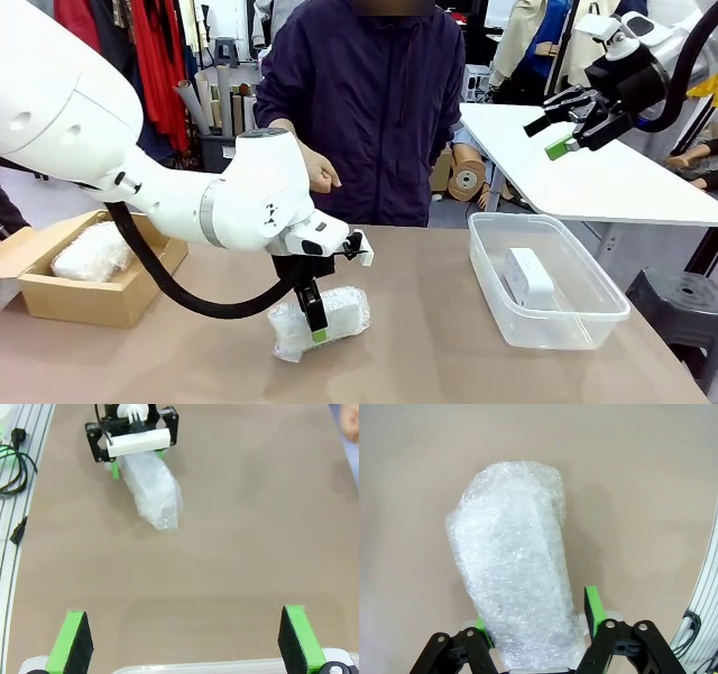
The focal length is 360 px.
which is deeper the point at [47, 514] or the point at [310, 420]
Use a full sentence.
Out of the point at [47, 514] and the point at [310, 420], the one further from the camera is the point at [310, 420].

Between the point at [271, 668] and the point at [304, 525], which is nearer the lens? Use a full sentence.
Of the point at [304, 525] and the point at [271, 668], the shallower in depth is the point at [271, 668].

Would you say the point at [180, 525] lies more than 300 mm from where the camera is?
Yes.

Range to the point at [38, 503]? Use millimetres. Use a full sentence.
From where the picture was taken, the point at [38, 503] is about 602 mm away.

what depth is the point at [265, 483] at
Use millimetres. Use a full sentence.
In this image, the depth of the point at [265, 483] is roughly 614 mm.

Tell me the distance between the point at [265, 483] and the point at [38, 503]. Use millimetres. Use a full sentence.
distance from the point at [265, 483] to the point at [38, 503] is roughly 403 mm

I want to know how far the point at [304, 525] is from the point at [271, 668]. Use millimetres. Reply in plain English.
Straight-line distance, the point at [304, 525] to the point at [271, 668]: 268 mm.

Kindly provide the distance between the point at [310, 420] and the point at [47, 514]. Use millimetres. Use a full sentence.
The point at [310, 420] and the point at [47, 514] are 550 mm apart.

